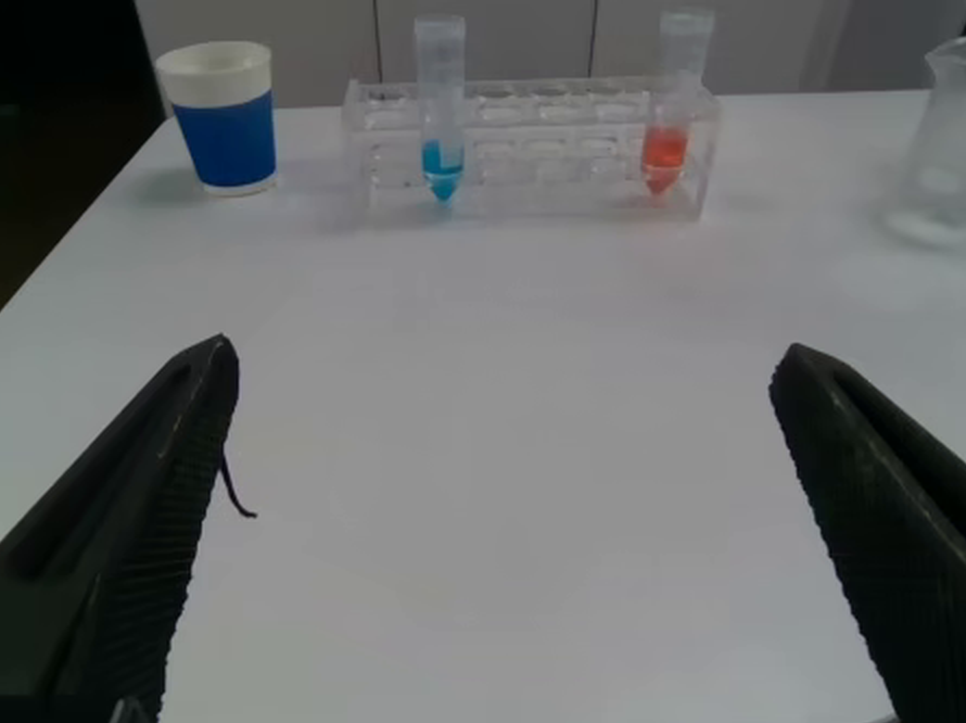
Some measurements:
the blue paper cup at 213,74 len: 10.7 cm
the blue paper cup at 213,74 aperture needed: 6.3 cm
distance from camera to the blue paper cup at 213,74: 45.6 cm
